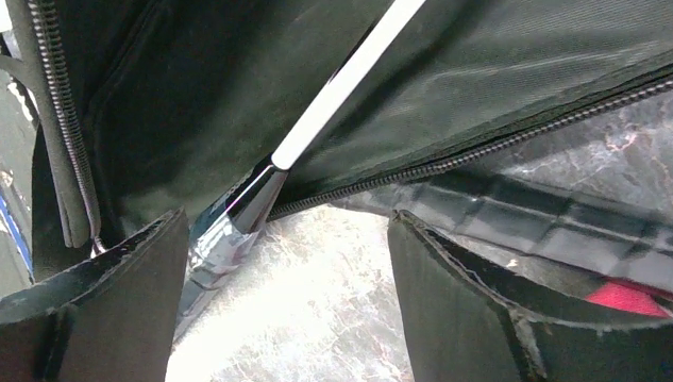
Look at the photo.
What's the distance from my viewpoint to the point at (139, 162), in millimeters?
Looks like 234 millimeters.
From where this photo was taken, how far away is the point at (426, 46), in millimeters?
Close to 173 millimeters.
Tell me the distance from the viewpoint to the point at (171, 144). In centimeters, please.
Its depth is about 22.4 centimeters.
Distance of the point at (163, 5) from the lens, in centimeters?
The camera is 19.9 centimeters from the point at (163, 5).
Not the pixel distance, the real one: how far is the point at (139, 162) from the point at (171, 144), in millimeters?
Just about 25 millimeters.
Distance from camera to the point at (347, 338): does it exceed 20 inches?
No.
